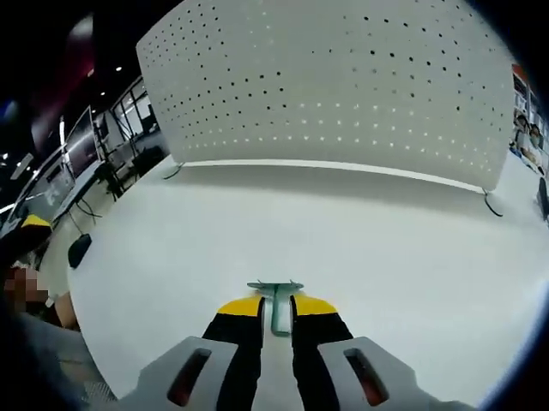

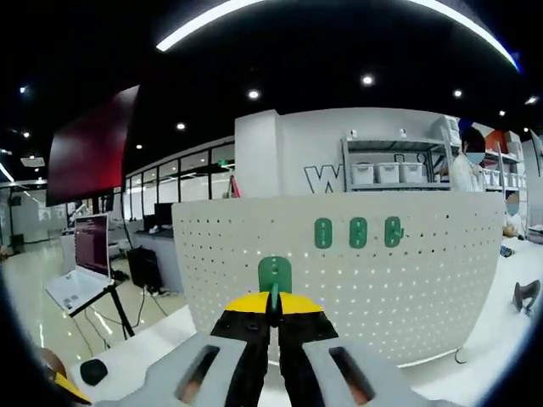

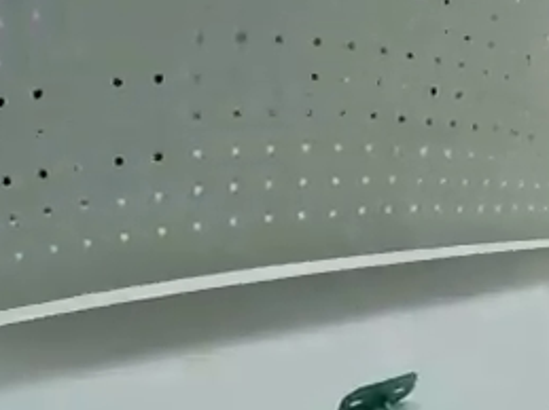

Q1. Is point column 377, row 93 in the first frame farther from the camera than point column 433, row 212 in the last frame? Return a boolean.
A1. false

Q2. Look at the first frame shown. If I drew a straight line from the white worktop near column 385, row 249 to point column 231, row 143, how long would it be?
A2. 294 mm

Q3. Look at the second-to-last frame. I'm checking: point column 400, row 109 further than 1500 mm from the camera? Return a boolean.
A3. true

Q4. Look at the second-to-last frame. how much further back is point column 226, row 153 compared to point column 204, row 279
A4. 3230 mm

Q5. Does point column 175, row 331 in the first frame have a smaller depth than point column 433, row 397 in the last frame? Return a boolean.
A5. true

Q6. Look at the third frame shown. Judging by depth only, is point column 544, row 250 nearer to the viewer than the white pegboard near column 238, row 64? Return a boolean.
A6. false

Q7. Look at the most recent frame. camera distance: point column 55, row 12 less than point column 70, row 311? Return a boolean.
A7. true

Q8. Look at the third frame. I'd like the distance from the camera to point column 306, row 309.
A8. 300 mm

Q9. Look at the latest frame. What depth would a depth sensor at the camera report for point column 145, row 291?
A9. 321 mm

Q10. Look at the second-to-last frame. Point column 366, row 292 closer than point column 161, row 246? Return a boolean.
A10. true

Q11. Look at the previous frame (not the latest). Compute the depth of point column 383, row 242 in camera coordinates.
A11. 217 mm

